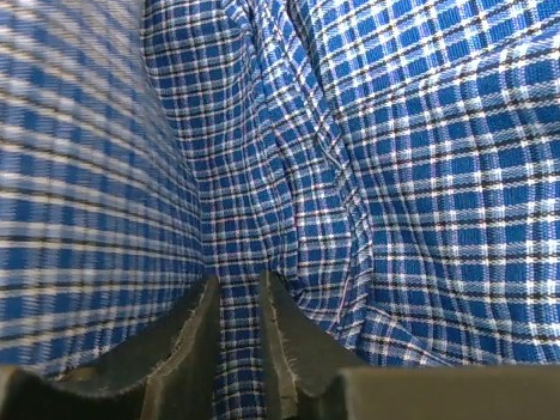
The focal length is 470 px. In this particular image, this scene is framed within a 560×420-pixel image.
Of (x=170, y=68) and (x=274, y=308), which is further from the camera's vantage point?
(x=170, y=68)

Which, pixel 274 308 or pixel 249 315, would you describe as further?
pixel 249 315

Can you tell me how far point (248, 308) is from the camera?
14.9cm

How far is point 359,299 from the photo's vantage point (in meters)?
0.129

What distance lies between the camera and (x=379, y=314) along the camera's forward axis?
0.127m

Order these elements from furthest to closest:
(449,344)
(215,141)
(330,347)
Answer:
(215,141) → (449,344) → (330,347)

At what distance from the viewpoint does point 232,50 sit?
158mm

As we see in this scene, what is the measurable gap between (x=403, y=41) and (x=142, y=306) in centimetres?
9.1

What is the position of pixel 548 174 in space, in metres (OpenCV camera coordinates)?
(0.054, -0.007, 0.098)

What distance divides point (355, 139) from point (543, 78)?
0.046 m

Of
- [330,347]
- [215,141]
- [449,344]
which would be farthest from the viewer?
[215,141]

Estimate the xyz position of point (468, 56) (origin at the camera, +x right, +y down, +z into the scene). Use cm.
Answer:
(4.2, -3.4, 10.9)

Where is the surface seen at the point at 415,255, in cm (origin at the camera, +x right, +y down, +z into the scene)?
(3.4, 1.1, 11.9)

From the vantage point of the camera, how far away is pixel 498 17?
105 mm

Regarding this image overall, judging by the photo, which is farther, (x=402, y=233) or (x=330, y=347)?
(x=402, y=233)

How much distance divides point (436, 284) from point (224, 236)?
0.223 ft

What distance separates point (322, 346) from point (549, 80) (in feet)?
0.218

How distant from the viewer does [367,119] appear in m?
0.124

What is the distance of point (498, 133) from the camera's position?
10.2cm

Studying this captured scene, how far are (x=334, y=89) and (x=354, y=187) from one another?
0.028 m

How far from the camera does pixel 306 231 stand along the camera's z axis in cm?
13.3

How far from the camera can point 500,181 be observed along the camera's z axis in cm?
10.3
